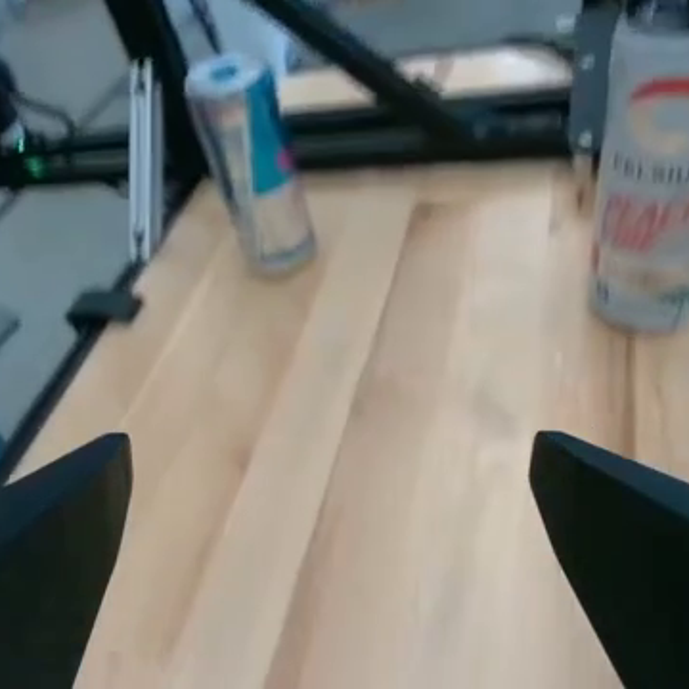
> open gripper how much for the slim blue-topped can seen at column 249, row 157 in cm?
4.8
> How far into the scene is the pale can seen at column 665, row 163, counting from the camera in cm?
25.0
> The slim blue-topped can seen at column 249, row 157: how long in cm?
14.0
